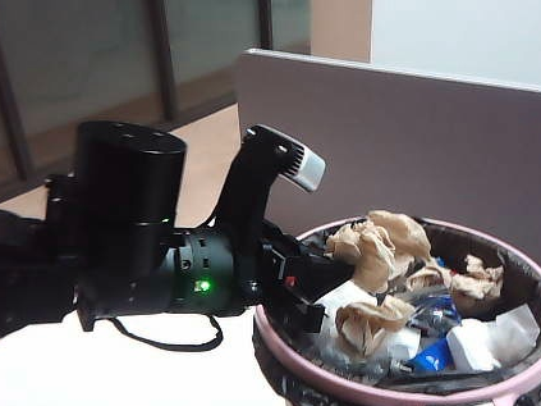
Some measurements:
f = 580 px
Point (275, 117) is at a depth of 0.944m.
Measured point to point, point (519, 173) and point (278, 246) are 0.463m apart.
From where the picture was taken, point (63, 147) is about 3.263m away.
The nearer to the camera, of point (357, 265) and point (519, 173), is point (357, 265).
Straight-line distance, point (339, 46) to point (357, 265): 1.840m.
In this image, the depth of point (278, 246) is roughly 0.392m.
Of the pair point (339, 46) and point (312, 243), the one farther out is point (339, 46).
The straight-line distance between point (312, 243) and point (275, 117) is 0.423m.
